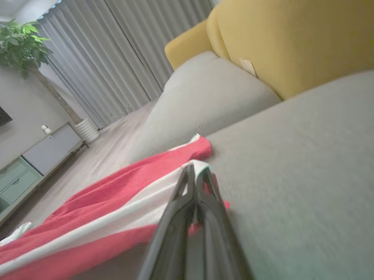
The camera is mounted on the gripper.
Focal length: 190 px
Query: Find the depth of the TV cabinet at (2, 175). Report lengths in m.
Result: 1.89 metres
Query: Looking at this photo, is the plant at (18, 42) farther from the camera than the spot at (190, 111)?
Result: yes
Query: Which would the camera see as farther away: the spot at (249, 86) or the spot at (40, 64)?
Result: the spot at (40, 64)
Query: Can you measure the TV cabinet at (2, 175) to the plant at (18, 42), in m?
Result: 1.96 metres
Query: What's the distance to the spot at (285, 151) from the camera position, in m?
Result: 0.25 metres
